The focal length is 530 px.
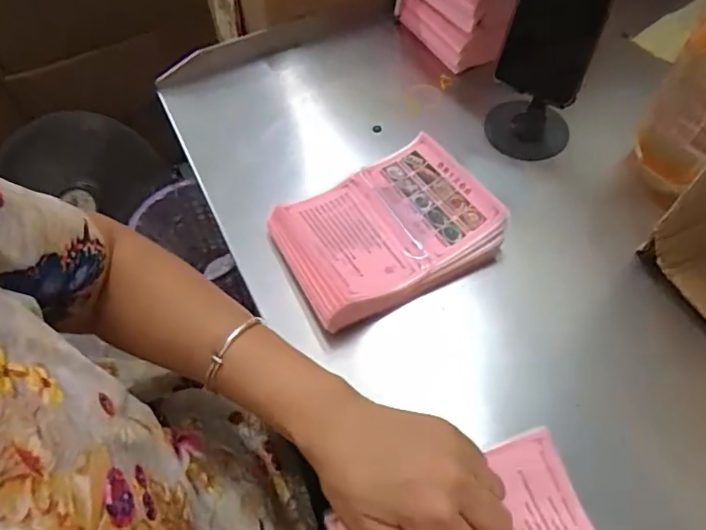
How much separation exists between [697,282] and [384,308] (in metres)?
0.259

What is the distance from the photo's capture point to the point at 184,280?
382 mm

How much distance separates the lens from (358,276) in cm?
43.3

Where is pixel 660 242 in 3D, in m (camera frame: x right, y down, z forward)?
(0.253, -0.019, 0.440)

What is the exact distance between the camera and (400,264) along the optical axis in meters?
0.442

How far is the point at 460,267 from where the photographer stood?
0.449m

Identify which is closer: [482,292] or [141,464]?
[141,464]

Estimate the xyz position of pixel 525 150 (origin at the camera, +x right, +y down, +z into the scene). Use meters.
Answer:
(0.176, -0.117, 0.544)

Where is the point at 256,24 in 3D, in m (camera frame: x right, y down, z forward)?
(-0.114, -0.283, 0.630)

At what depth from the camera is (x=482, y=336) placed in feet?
1.550

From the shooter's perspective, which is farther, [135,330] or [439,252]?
[439,252]

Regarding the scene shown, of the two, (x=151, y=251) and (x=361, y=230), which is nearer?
(x=151, y=251)

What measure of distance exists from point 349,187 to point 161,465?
0.279 meters

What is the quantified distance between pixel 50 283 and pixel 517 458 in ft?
1.046

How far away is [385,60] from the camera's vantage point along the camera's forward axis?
614mm

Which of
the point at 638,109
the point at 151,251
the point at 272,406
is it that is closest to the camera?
the point at 272,406

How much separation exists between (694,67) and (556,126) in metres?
0.125

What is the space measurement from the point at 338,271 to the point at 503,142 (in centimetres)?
24.9

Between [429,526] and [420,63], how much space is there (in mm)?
489

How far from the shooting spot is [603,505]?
466 mm

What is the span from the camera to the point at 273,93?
61.1cm

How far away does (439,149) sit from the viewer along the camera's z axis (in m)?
0.497

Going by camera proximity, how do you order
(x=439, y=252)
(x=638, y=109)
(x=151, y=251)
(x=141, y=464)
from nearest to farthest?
1. (x=141, y=464)
2. (x=151, y=251)
3. (x=439, y=252)
4. (x=638, y=109)
